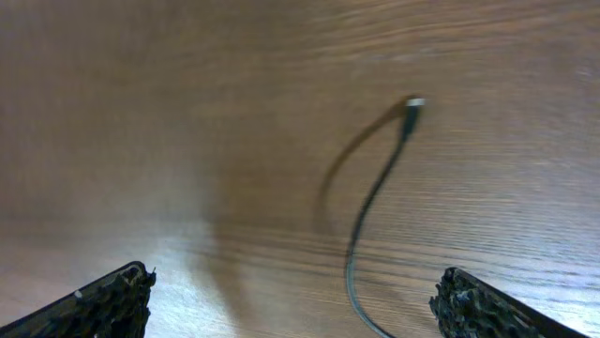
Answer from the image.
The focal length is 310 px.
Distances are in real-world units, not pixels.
Based on this photo, what's the distance between point (99, 168) and point (269, 105)?
20.6 centimetres
Tell me how far into the scene point (99, 168) sits, measured from the camera.
31.8 centimetres
is point (377, 176) more distant from the lens than point (117, 23)
Yes or no?
no
From the camera's point of view, which is nearer: point (534, 15) or point (127, 152)?
point (534, 15)
Distance of point (82, 14) from the lens?
29.1 centimetres
distance camera point (269, 105)
24.5 centimetres
